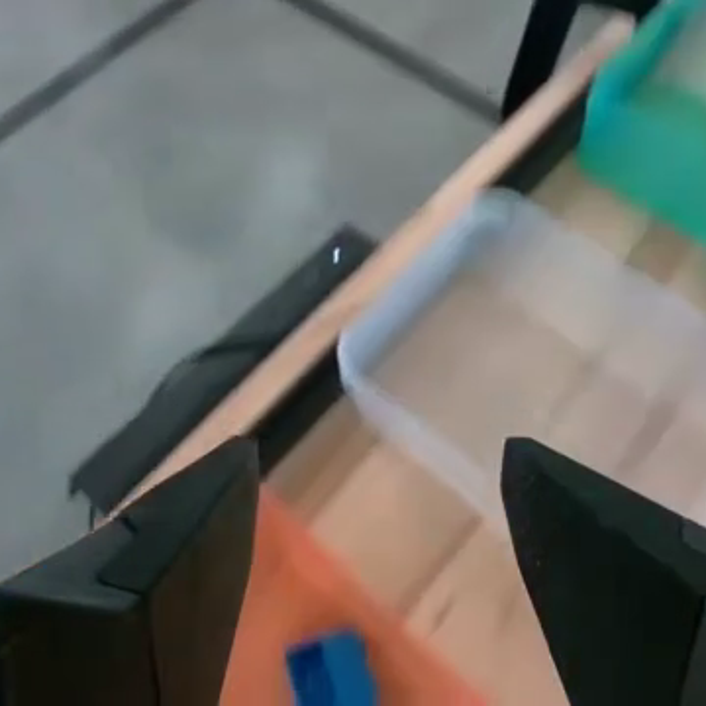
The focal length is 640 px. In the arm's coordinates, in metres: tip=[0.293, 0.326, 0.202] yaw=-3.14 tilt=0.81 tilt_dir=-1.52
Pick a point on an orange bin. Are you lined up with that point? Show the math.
Orange bin: at (304, 601)
Spot straight below the gripper: (379, 597)
Gap right in the image ≈ -0.036 m
Gap up in the image ≈ -0.001 m
Image right, in the arm's axes = (cos(yaw), sin(yaw)) = (cos(-3.14), sin(-3.14)) = (-1.000, -0.002)
Image up, in the arm's axes = (-sin(yaw), cos(yaw)) = (0.002, -1.000)
Move = gap right × image right + gap up × image up = -0.036 × (-1.000, -0.002) + (-0.001) × (0.002, -1.000) = (0.036, 0.001) m
Target = tip + move = (0.293, 0.326) + (0.036, 0.001) = (0.329, 0.327) m
Length of the move = √(0.036² + 0.001²) = 0.036 m
Lined up (within 0.02 m)? 0.036 ≥ 0.02, so no
